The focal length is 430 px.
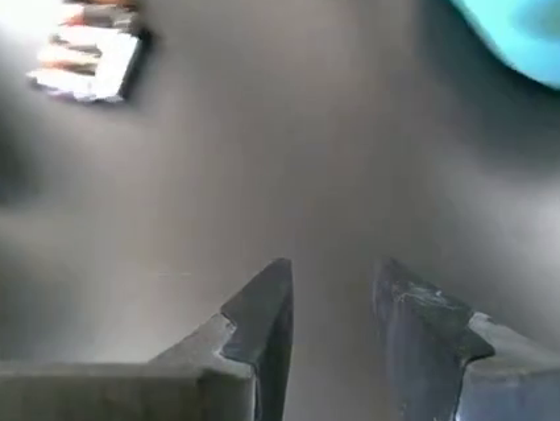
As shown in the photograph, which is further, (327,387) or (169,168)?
(169,168)

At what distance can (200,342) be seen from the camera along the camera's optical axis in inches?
2.57

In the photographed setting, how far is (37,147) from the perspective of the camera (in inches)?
10.70

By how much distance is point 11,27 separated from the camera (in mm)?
312

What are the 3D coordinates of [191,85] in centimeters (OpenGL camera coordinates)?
(-4.7, 6.7, -22.8)

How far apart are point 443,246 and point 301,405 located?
8.5cm

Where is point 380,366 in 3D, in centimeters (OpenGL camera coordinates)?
(3.8, -5.9, -16.3)

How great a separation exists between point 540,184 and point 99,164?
21.9cm

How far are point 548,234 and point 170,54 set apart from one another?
0.204 metres

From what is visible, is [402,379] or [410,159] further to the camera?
[410,159]

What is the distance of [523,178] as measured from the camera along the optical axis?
6.08 inches

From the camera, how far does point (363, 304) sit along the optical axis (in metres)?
0.170

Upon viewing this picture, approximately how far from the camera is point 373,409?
0.161m

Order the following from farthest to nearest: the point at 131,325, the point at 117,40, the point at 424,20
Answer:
the point at 117,40 > the point at 131,325 > the point at 424,20

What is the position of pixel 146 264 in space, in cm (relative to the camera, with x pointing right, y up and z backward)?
(-6.7, -2.7, -21.8)

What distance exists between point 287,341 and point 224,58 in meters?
0.171

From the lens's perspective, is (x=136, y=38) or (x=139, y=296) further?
(x=136, y=38)

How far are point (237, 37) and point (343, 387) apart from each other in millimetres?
174

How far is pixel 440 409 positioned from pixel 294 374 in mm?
116

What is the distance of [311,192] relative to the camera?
0.616 ft

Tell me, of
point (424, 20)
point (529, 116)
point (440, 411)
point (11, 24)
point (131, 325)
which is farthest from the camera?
point (11, 24)

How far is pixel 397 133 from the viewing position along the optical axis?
17.7 cm

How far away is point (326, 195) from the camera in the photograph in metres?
0.185
